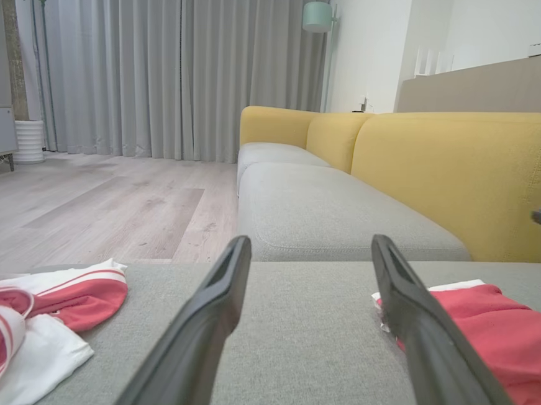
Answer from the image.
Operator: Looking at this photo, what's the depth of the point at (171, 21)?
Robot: ~343.2 centimeters.
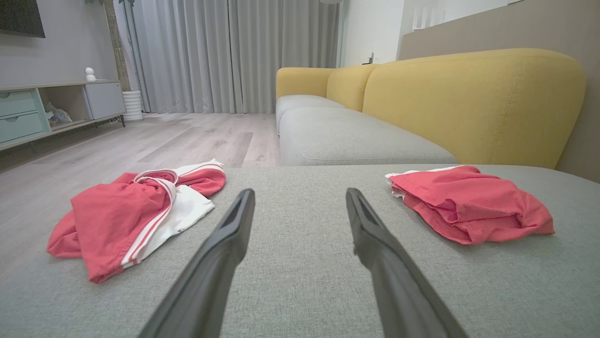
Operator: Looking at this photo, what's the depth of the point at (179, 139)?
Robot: ~216.1 centimeters.
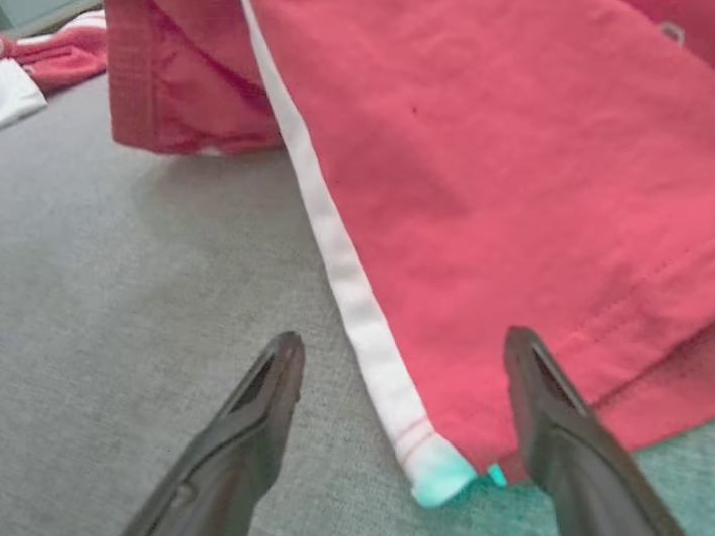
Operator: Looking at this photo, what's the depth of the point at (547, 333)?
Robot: ~12.6 centimeters.
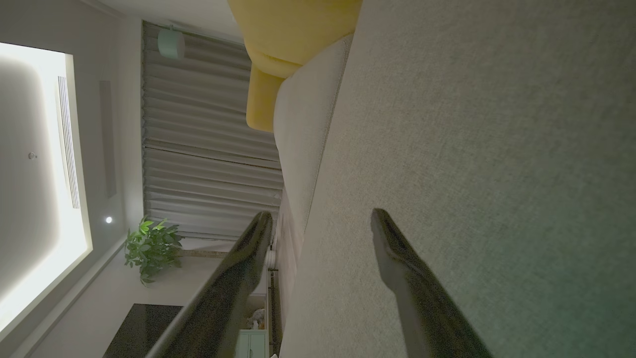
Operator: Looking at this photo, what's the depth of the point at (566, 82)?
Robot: ~9.4 centimeters.
